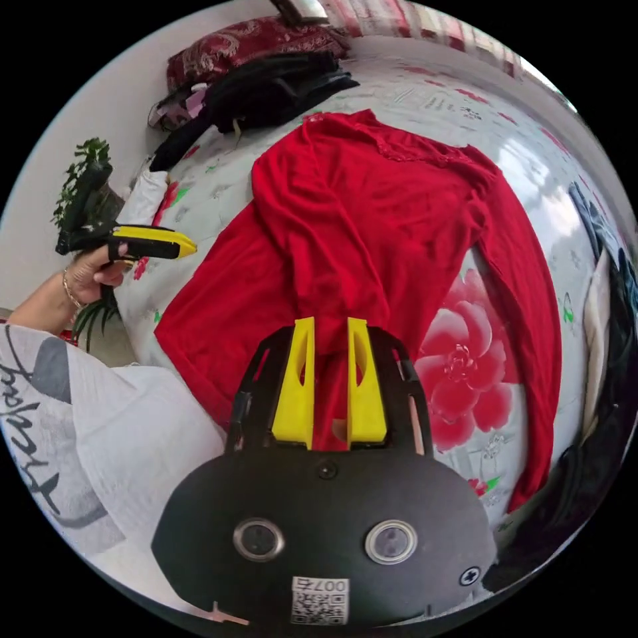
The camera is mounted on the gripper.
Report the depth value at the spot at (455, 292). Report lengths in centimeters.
18.0 centimeters
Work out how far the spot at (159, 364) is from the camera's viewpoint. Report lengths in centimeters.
27.3 centimeters
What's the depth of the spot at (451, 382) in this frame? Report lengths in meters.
0.169 meters
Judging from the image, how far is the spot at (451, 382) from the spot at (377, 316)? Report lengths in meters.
0.112 meters
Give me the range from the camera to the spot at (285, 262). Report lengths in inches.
8.9 inches
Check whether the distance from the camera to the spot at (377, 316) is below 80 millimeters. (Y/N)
N
